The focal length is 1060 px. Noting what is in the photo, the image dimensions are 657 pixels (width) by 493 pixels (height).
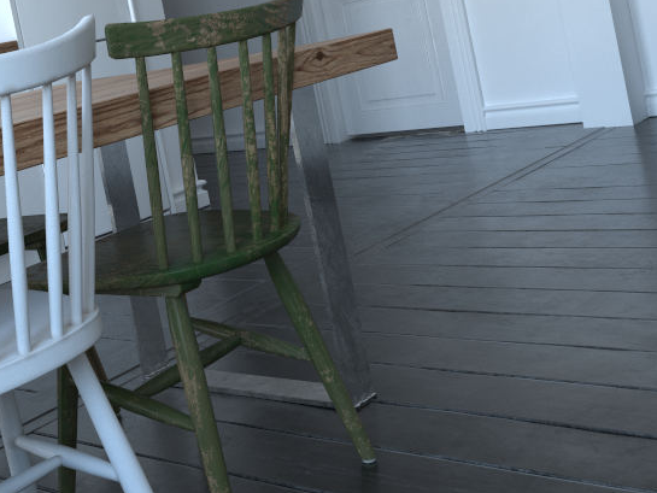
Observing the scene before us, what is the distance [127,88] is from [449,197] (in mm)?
2285

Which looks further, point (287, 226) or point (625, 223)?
point (625, 223)

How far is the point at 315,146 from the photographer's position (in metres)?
2.11

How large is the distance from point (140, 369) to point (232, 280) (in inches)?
29.2

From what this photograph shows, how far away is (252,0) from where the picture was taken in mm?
6037

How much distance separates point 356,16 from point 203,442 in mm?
4330

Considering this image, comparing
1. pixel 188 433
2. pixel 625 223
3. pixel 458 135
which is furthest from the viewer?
pixel 458 135

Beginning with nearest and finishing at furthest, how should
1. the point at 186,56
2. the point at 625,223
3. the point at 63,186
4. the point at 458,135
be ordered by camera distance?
the point at 625,223, the point at 63,186, the point at 458,135, the point at 186,56

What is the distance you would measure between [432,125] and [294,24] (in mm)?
3915

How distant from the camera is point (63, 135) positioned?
1.44 m

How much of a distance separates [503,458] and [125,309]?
1.64m

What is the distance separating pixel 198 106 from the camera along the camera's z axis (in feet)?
5.40

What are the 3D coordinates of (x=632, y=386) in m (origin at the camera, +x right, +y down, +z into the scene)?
(0.54, 0.24, 2.07)

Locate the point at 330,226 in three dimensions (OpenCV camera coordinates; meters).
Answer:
(0.00, -0.04, 2.14)

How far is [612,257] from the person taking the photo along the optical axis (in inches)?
113

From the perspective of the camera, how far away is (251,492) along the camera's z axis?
1.92 m

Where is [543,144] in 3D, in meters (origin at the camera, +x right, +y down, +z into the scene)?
(0.92, -0.45, 4.70)

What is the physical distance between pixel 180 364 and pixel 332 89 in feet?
14.3

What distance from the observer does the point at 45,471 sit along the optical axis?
162cm

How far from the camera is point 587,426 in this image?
195 centimetres

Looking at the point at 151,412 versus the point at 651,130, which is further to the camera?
the point at 651,130

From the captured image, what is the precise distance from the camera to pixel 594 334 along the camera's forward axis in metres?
2.36
